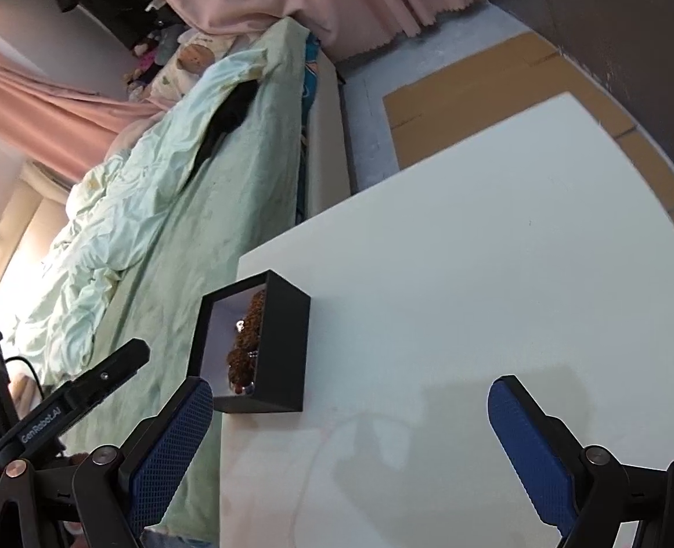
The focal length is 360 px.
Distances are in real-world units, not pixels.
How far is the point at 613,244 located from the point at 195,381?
25.6 cm

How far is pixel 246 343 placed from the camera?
0.888ft

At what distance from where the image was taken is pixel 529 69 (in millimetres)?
896

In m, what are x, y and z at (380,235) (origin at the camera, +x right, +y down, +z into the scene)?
(0.041, -0.036, 0.334)

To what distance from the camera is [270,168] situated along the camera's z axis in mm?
638

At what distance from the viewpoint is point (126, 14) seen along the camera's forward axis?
1.44 metres

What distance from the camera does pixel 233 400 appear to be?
0.922ft

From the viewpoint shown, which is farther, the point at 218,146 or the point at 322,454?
the point at 218,146

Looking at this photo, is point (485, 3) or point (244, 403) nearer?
point (244, 403)

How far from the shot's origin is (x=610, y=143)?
0.22 metres

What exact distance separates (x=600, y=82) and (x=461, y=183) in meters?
0.88

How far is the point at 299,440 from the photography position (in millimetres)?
280

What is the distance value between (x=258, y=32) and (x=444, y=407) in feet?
5.35

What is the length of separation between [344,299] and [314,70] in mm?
1113

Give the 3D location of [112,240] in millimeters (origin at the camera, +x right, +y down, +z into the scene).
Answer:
(-573, -88, 784)

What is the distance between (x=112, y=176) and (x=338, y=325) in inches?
55.80

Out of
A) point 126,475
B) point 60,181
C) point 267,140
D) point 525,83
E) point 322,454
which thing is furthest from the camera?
point 60,181

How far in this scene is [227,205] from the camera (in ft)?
1.94

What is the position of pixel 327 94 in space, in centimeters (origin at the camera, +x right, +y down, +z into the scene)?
(-3.7, -64.0, 116.9)

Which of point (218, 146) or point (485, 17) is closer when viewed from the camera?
point (218, 146)

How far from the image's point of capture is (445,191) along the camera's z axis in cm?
30.9

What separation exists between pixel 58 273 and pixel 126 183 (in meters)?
0.43

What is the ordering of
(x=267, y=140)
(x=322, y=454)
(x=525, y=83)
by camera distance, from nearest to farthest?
(x=322, y=454)
(x=267, y=140)
(x=525, y=83)
